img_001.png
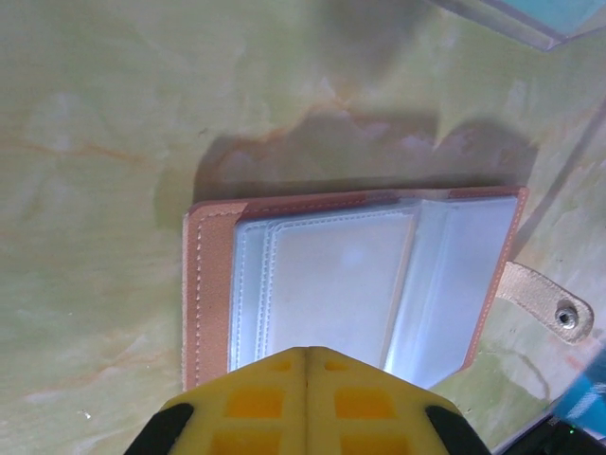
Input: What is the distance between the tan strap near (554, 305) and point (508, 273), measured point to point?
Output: 1.2 in
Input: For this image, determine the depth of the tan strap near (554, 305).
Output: 6.8 in
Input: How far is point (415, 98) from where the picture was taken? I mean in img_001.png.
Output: 4.9 in
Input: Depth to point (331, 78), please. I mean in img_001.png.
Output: 4.1 in
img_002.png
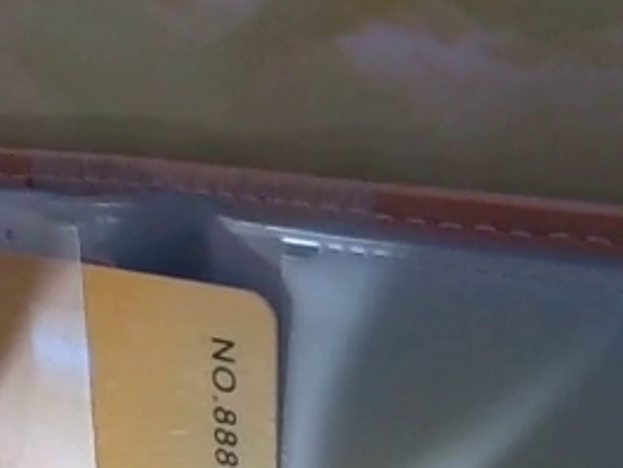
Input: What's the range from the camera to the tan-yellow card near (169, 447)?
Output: 4.0 in
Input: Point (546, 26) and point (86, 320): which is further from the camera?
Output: point (86, 320)
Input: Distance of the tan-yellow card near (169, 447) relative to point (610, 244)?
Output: 2.1 in
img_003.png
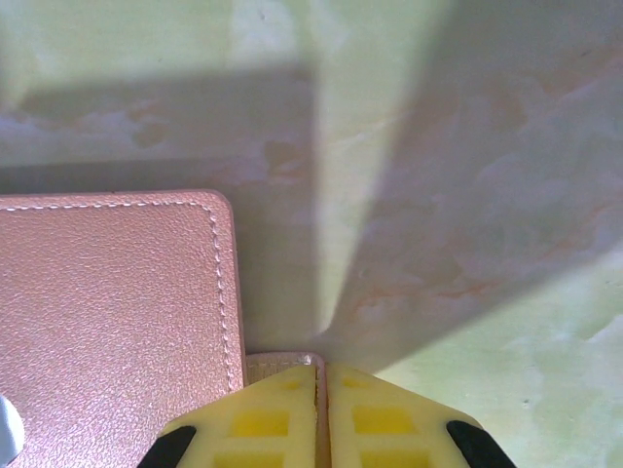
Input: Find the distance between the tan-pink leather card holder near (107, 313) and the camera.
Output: 3.4 in
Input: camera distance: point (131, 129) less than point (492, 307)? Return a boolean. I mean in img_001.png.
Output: true
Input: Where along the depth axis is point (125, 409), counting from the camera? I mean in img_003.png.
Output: 3.6 in
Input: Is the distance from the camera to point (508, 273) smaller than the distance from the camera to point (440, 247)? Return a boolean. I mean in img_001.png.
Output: false
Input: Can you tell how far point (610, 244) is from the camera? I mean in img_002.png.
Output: 3.2 in
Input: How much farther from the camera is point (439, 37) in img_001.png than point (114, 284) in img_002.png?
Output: 0.8 in
